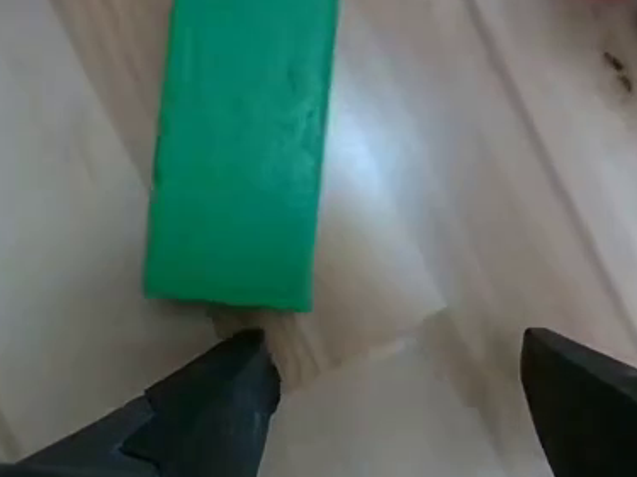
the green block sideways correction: Left by 3.1 centimeters.
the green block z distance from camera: 9.9 centimeters.
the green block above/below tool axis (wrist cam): Up by 3.5 centimeters.
